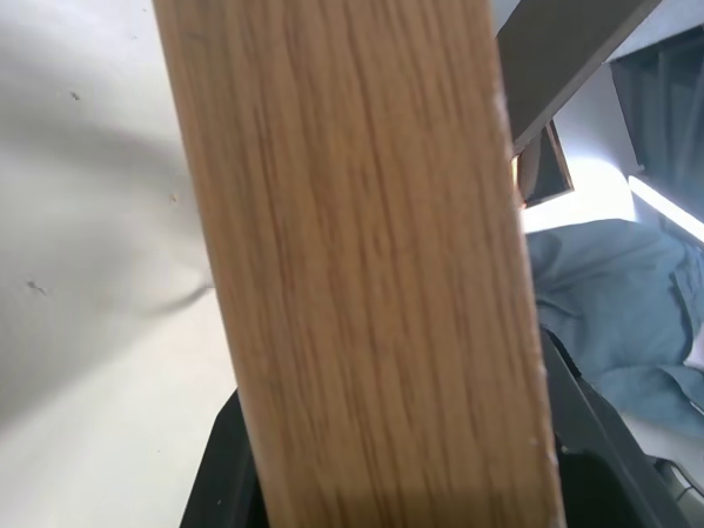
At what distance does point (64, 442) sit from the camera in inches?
7.39

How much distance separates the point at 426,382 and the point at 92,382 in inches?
8.07

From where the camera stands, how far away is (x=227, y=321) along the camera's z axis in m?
0.059

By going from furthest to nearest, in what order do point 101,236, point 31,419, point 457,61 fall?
1. point 101,236
2. point 31,419
3. point 457,61

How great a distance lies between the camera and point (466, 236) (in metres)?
0.056

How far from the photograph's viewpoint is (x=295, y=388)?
2.27 inches

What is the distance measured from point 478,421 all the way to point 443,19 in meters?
0.049

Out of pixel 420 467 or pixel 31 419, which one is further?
pixel 31 419

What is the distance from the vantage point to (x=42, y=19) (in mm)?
258

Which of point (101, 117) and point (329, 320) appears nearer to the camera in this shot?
point (329, 320)

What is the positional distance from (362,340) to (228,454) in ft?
0.095

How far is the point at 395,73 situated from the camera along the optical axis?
0.055m

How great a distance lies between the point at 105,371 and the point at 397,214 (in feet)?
0.701

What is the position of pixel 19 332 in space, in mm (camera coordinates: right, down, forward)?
(-134, 28, 186)

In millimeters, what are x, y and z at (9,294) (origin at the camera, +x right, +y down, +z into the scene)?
(-139, 12, 187)

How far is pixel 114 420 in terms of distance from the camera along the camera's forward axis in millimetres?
216

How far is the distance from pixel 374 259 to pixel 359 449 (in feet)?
0.078

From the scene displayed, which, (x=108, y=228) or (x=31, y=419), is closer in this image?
(x=31, y=419)

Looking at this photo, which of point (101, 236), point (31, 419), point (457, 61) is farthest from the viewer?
point (101, 236)

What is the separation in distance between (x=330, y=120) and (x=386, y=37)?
1.2 cm

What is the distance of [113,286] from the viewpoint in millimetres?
245

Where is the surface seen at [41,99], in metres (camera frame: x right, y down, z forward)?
(-0.160, -0.085, 0.240)

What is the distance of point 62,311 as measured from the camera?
20.9 cm
